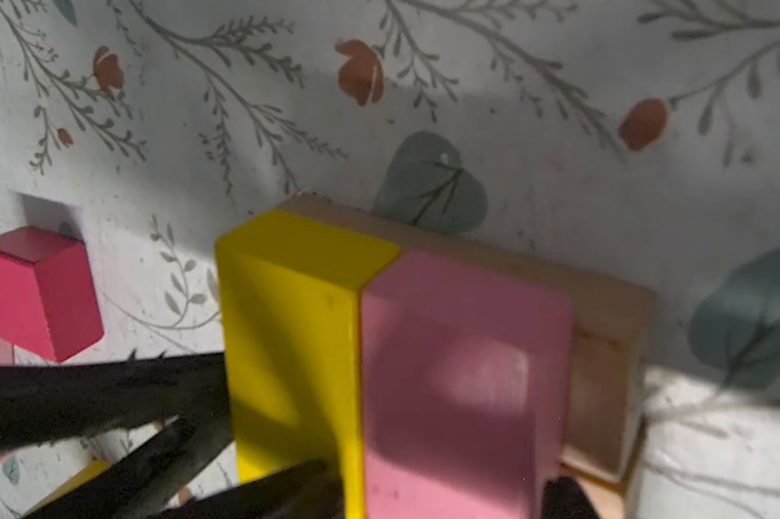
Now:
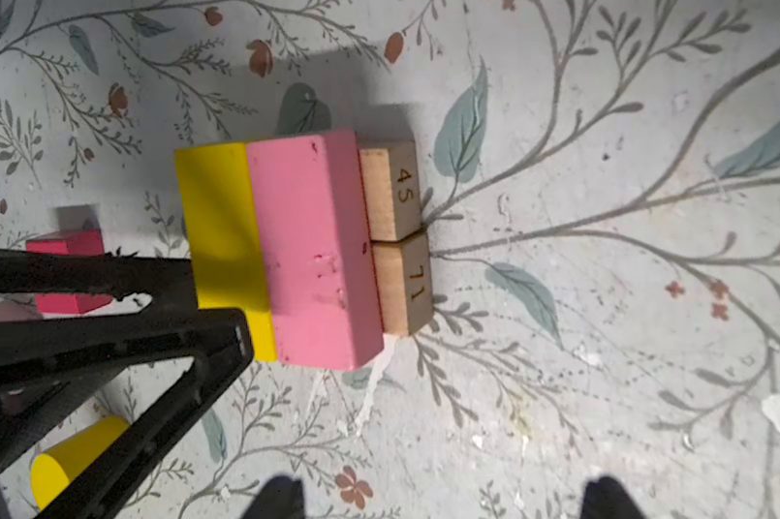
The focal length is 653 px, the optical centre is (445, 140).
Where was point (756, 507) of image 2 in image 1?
out of view
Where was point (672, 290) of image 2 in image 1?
out of view
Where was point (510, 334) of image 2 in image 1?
out of view
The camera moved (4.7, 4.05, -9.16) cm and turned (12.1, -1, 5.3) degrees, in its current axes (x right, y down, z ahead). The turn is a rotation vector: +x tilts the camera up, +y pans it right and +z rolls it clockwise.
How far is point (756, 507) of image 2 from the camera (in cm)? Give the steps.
Same point in image 1: out of view, so can't triangulate
Estimated depth ≈ 15.5 cm
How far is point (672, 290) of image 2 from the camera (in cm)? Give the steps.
Same point in image 1: out of view, so can't triangulate
Estimated depth ≈ 15.8 cm
